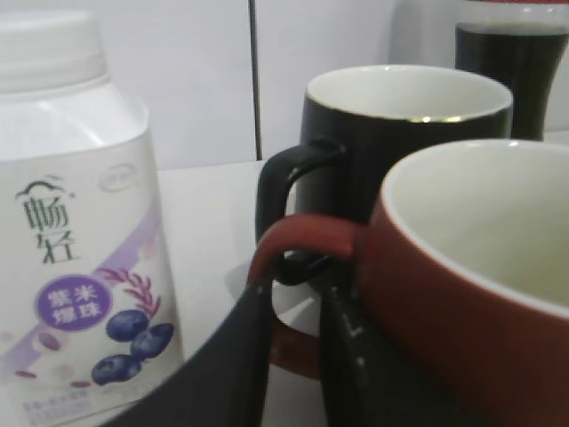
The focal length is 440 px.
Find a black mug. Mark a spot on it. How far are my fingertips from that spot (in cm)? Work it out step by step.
Where the fingertips would meet: at (292, 313), depth ≈ 12.0 cm
Black mug: at (368, 116), depth ≈ 15.0 cm
Ahead = object depth − fingertip depth = 15.0 − 12.0 = 3.0 cm
Right of the fingertips ≈ 2.6 cm
Down from the fingertips ≈ -6.0 cm
Distance = √(ahead² + right² + down²) = √(3.0² + 2.6² + (-6.0)²) = 7.2 cm
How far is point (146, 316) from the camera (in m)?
0.135
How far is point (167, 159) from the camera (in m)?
0.317
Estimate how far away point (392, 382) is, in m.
0.073
